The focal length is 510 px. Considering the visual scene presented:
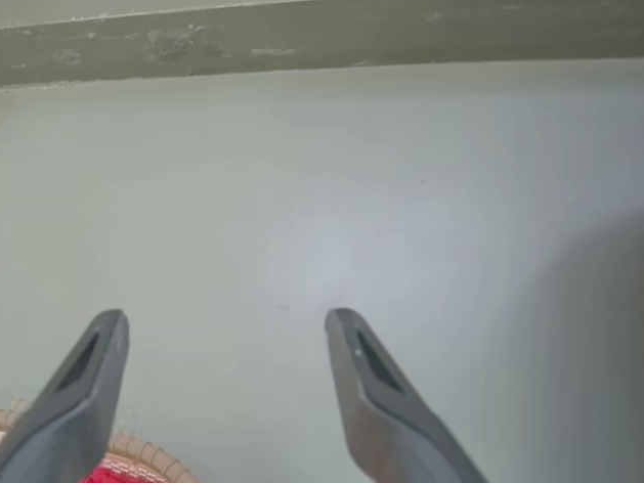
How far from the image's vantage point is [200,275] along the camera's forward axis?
1.296 feet

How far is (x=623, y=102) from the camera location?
453mm

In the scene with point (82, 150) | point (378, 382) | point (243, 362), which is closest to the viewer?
point (378, 382)

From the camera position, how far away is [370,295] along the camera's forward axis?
1.248 ft

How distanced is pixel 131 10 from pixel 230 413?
374 millimetres

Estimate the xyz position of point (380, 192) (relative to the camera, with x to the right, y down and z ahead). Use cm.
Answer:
(4.4, -3.7, 42.4)

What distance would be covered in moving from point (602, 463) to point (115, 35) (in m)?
0.510

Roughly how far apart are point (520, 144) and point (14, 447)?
0.435 m

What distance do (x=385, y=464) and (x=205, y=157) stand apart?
40.8 centimetres

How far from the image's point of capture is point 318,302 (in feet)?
1.245

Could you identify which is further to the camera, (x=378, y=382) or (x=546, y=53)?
(x=546, y=53)

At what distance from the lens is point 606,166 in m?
0.425

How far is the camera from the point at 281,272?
1.291 ft

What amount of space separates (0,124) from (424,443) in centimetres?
58.0

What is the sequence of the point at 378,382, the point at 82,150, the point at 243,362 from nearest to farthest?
the point at 378,382, the point at 243,362, the point at 82,150

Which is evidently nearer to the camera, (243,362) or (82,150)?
(243,362)

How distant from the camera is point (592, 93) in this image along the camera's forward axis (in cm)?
46.0

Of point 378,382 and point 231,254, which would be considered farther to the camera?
point 231,254

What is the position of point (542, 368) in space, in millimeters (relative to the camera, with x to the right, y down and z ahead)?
(137, 82, 350)

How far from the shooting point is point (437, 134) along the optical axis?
0.450 m

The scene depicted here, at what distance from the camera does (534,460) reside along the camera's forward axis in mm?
321

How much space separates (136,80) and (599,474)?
504mm

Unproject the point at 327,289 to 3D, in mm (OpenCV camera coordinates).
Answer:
(3, 36, 384)
